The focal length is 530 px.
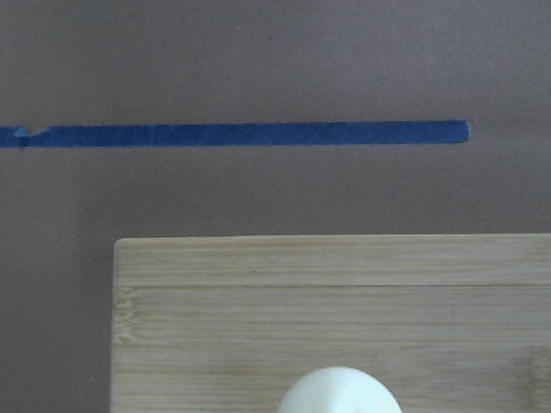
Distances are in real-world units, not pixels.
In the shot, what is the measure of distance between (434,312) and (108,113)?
0.165m

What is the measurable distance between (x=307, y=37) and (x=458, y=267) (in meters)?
0.118

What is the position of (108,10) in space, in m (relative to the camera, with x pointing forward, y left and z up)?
(0.247, 0.077, 0.090)

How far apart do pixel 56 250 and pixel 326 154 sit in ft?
0.417

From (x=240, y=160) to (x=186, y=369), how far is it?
0.090m

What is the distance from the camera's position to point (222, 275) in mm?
216

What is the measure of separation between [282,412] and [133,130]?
137mm

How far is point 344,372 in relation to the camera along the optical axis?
188 millimetres

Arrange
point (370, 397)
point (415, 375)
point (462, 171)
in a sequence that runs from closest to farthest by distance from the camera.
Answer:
1. point (370, 397)
2. point (415, 375)
3. point (462, 171)

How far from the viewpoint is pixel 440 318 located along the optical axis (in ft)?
0.672

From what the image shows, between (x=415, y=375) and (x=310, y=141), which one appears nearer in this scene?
(x=415, y=375)

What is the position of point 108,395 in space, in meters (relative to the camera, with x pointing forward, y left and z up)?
(0.232, 0.072, -0.081)

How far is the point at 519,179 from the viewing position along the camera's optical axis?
0.223 meters

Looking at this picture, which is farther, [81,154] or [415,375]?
[81,154]

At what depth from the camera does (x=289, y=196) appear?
232mm

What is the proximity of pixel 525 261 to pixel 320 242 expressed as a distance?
79 mm

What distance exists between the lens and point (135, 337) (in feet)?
0.711

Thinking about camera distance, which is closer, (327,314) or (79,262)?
(327,314)

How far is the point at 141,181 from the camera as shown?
0.239 m

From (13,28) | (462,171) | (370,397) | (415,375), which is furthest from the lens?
(13,28)

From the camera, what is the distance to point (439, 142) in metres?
0.227

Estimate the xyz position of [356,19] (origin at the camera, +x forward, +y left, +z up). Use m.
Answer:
(0.235, -0.036, 0.084)

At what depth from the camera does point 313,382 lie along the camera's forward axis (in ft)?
0.602
